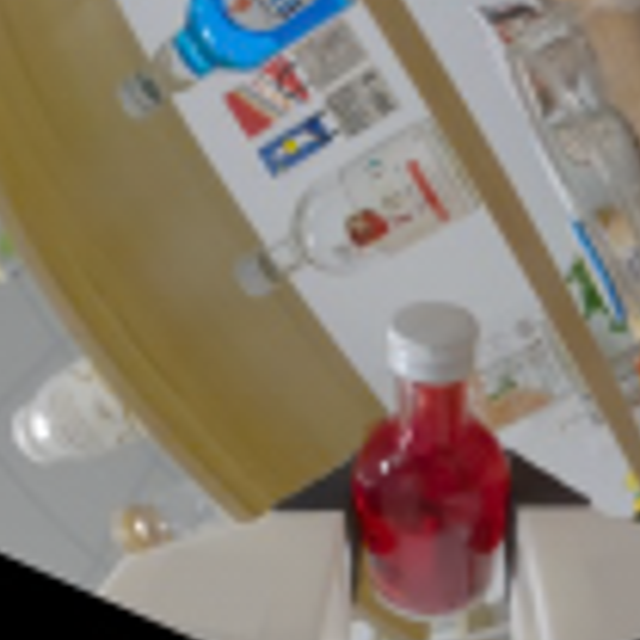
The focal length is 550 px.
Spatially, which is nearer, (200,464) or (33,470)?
(200,464)

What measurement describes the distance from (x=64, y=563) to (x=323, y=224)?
1.85 metres

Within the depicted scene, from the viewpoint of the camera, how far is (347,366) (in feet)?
1.34

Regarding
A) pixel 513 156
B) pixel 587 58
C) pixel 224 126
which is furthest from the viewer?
pixel 224 126

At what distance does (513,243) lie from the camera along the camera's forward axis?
0.16 m

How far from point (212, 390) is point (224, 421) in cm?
1.6

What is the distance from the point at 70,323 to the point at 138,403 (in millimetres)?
43

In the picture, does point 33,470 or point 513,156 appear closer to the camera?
point 33,470

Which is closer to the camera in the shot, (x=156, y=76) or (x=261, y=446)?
(x=156, y=76)

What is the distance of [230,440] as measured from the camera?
260mm

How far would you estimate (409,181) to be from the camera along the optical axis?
0.564ft

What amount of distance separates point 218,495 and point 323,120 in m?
1.88

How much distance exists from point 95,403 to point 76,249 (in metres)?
0.08

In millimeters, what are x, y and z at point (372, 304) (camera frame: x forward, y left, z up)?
(2247, -216, 62)

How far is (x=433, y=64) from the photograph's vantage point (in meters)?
0.14

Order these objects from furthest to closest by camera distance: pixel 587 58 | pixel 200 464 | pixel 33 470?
pixel 33 470, pixel 200 464, pixel 587 58

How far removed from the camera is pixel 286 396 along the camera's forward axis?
0.32 meters

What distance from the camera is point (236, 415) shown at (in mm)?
273

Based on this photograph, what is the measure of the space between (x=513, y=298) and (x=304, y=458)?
1.98m

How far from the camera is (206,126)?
2028 mm

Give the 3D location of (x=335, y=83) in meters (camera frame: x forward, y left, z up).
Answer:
(1.848, -0.038, 0.866)

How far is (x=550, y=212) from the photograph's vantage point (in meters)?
1.91

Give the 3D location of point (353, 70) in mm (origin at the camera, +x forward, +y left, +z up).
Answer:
(1812, -104, 903)
